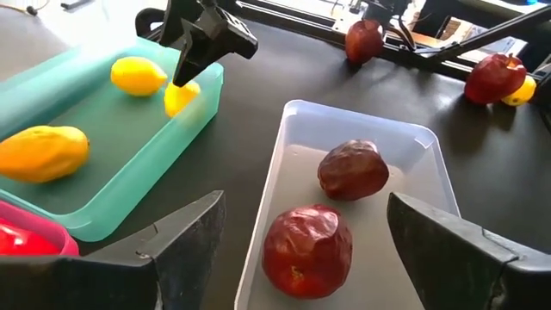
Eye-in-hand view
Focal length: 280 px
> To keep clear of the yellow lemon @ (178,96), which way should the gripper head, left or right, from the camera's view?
right
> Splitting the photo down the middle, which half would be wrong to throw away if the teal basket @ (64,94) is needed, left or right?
left
